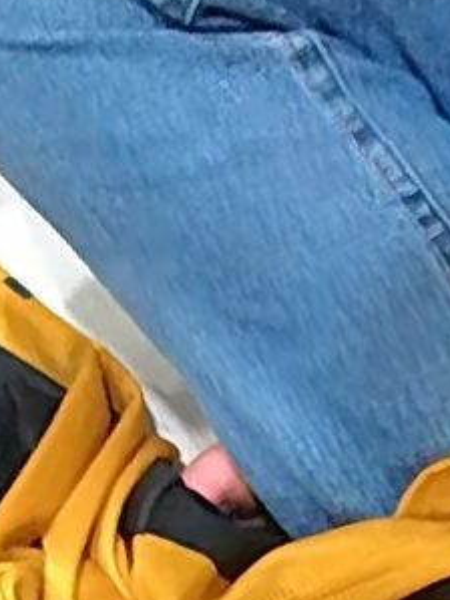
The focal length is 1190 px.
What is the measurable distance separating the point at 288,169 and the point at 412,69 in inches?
2.19

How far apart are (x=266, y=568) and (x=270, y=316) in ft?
0.25

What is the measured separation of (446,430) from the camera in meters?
0.35

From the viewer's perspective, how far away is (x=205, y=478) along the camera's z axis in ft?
1.34

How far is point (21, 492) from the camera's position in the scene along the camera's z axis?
1.265ft

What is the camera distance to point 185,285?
1.176 ft

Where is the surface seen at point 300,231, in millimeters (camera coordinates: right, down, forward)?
(21, -19, 334)

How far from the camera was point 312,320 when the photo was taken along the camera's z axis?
0.34 metres

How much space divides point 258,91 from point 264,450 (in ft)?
0.37

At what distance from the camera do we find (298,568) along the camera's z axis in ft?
1.14

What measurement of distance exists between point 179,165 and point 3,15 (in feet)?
0.22

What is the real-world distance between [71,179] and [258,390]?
8.5 centimetres

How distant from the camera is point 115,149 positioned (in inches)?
13.34

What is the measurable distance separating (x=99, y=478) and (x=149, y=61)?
0.15 metres

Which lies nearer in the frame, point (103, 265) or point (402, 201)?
point (402, 201)

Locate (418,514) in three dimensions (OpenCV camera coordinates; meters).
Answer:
(0.057, 0.063, 0.349)

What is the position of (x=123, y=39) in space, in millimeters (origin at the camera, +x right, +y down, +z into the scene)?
(-28, -72, 331)

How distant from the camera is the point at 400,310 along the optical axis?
0.34 m

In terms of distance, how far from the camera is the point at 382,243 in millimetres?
337
